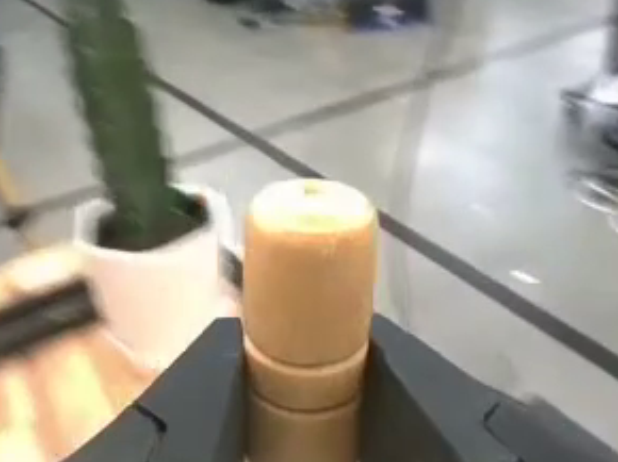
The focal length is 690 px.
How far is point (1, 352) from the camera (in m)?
0.712
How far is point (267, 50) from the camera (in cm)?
439.5
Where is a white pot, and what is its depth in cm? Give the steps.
Location: (158, 288)
Edges: (91, 291), (221, 268)
Apparent size = √((221 − 91)² + (291 − 268)²) = 132 px
Physical size ≈ 12.1 cm
Distance from the camera = focal length × physical size ÷ apparent size = 690 × 12.1 ÷ 132 = 63.2 cm
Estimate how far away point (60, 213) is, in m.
2.857
